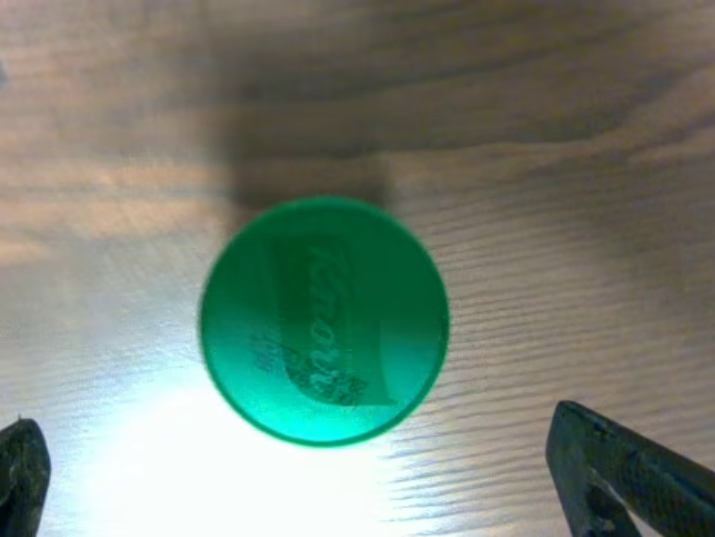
1 inch of clearance, enough for the green lid near x=326, y=300?
No.
How far does the camera sit from the green lid near x=326, y=300? Answer in a sentence.
From the lens, the green lid near x=326, y=300 is about 4.9 inches away.
